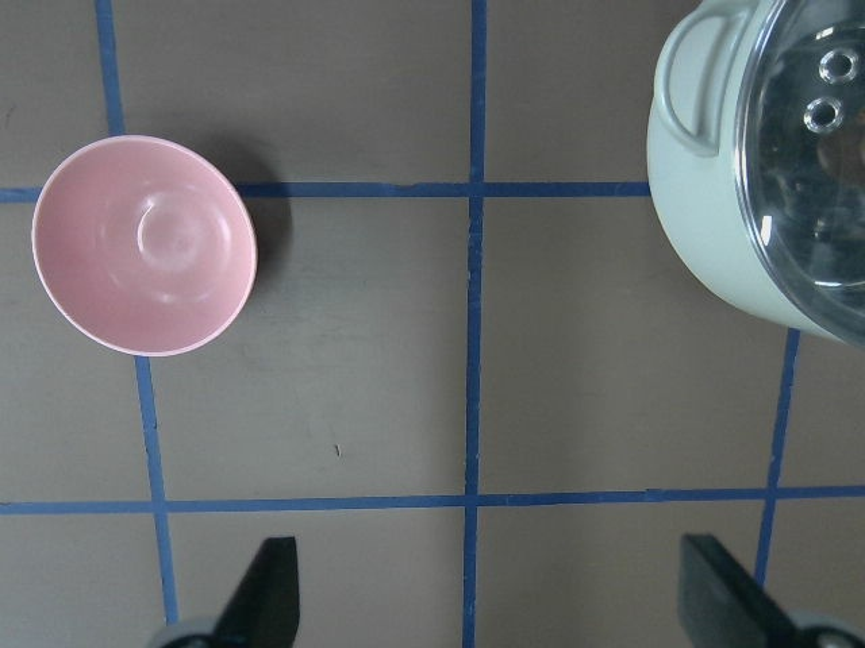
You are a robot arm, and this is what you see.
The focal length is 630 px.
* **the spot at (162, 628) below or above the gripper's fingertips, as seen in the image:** below
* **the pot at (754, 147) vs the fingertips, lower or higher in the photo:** higher
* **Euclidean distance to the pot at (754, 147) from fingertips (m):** 0.25
